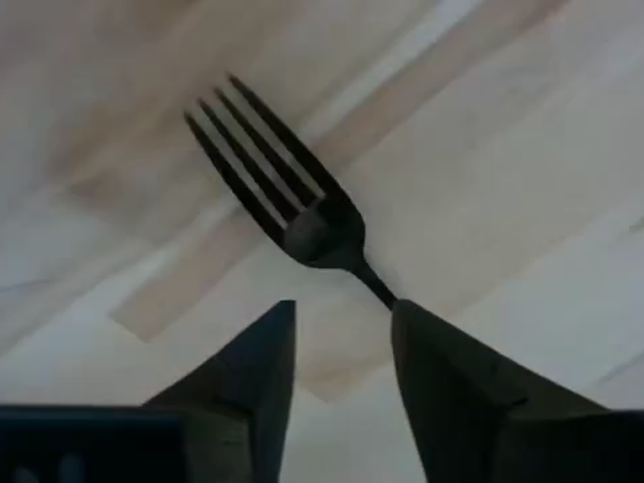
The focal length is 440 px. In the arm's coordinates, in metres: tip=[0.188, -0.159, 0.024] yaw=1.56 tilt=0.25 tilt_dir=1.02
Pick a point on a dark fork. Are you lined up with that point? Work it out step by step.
Dark fork: at (321, 234)
Where the gripper would land: (325, 270)
Error right in the picture ≈ -0.002 m
Error up in the picture ≈ 0.013 m
Picture right, in the arm's axes = (cos(yaw), sin(yaw)) = (cos(1.56), sin(1.56)) = (0.011, 1.000)
Picture up, in the arm's axes = (-sin(yaw), cos(yaw)) = (-1.000, 0.011)
Move = error right · picture right + error up · picture up = -0.002 · (0.011, 1.000) + 0.013 · (-1.000, 0.011) = (-0.013, -0.002) m
New position = tip + move = (0.188, -0.159) + (-0.013, -0.002) = (0.175, -0.161) m
Length of the move = √((-0.013)² + (-0.002)²) = 0.013 m
Lined up (within 0.02 m)? 0.013 < 0.02, so yes
